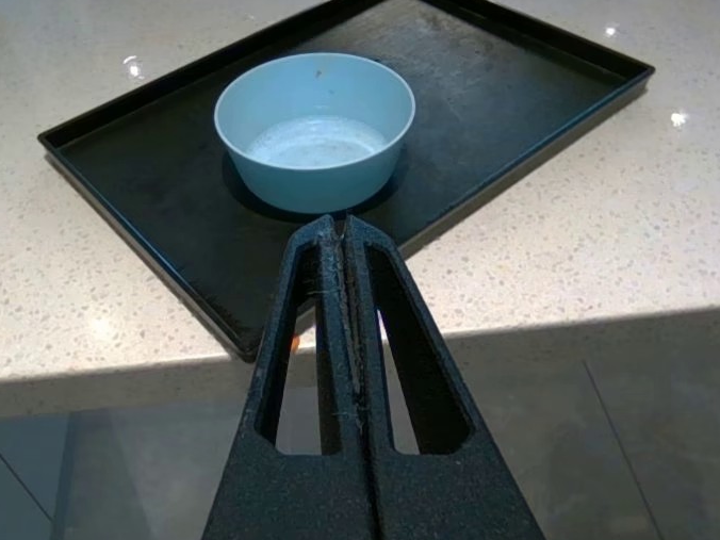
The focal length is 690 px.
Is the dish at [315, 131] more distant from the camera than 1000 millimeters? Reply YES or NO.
NO

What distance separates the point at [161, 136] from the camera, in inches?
approximately 17.9 inches

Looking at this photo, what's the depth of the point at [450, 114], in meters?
approximately 0.476 meters

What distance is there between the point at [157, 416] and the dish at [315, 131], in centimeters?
approximately 88.3 centimeters

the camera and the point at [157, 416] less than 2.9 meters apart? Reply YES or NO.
YES

